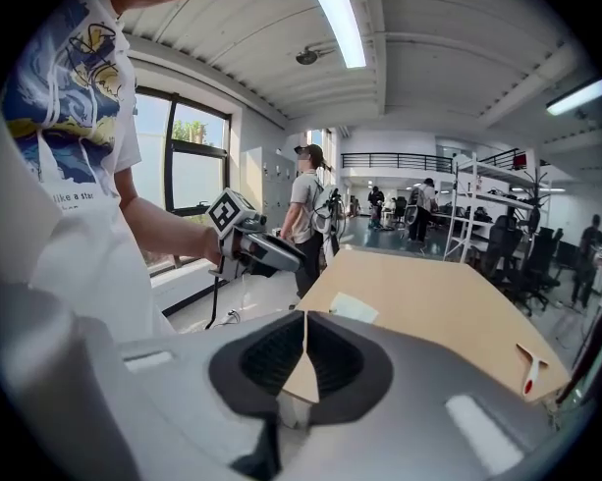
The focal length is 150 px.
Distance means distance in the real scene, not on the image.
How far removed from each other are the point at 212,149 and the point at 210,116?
0.589 m

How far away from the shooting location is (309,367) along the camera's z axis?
0.291m

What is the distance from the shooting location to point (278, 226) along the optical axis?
90.89 inches

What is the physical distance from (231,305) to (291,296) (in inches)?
28.42

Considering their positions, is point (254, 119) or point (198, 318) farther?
point (254, 119)

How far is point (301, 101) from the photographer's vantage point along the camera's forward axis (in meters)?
1.998

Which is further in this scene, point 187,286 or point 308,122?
point 308,122

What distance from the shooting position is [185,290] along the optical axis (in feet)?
4.847

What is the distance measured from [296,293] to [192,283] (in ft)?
4.253

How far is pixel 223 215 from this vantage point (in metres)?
0.241

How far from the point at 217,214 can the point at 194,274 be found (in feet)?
6.014

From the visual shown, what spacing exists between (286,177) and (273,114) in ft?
4.376

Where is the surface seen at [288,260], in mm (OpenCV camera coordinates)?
(-21, 34, 245)

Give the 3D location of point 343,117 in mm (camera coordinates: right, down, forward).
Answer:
(742, -2204, 2126)

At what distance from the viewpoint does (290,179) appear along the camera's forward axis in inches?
95.67

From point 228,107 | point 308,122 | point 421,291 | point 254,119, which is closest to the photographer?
point 421,291

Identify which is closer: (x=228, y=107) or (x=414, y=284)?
(x=414, y=284)

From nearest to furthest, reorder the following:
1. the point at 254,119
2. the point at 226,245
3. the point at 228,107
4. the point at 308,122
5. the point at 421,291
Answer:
the point at 226,245 → the point at 421,291 → the point at 228,107 → the point at 254,119 → the point at 308,122

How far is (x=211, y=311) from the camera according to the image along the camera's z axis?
146.0 centimetres

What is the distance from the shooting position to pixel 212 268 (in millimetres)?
1810

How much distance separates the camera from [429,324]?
367mm

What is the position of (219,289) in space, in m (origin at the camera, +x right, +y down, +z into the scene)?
(-1.146, 0.686, 1.897)

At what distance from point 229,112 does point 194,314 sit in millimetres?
2888
